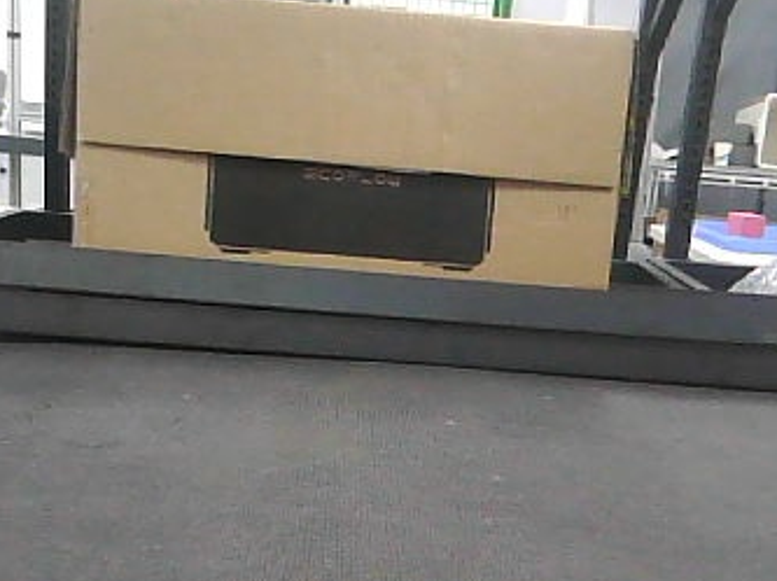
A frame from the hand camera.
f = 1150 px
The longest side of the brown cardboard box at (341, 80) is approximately 448 mm.
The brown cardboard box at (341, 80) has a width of 205 mm.
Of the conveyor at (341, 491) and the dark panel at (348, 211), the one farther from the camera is the dark panel.
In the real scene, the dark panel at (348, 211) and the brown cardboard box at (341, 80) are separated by 103 mm, point to point.
